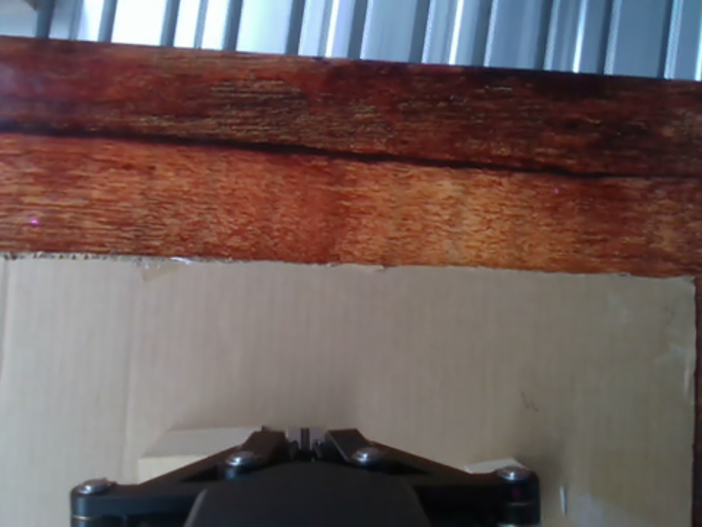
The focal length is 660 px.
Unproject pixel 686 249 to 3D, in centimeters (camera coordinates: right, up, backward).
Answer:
(21.0, 0.9, -42.8)

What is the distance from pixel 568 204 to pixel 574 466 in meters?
0.161

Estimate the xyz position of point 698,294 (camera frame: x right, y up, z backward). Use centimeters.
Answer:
(21.7, -2.0, -42.8)

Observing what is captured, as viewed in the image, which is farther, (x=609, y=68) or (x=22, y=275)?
(x=609, y=68)

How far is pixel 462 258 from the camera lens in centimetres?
42.0

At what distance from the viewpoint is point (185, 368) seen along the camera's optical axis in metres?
0.402

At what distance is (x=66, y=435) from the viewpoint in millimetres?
396

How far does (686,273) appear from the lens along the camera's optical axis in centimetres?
42.8

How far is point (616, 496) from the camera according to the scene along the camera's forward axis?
0.414m

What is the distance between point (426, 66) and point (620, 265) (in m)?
0.175

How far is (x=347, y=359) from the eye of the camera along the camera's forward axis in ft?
1.336

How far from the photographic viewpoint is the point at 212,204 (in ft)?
1.350

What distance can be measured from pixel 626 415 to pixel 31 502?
0.366 metres

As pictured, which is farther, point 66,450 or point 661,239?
point 661,239

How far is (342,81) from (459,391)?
0.680 feet

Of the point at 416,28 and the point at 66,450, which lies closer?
the point at 66,450

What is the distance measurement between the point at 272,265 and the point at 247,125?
91mm

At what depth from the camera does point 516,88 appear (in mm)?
425

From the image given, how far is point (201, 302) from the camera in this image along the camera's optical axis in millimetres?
404

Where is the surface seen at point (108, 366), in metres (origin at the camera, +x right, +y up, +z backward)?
(-0.148, -0.063, -0.399)

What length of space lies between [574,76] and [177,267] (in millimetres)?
277
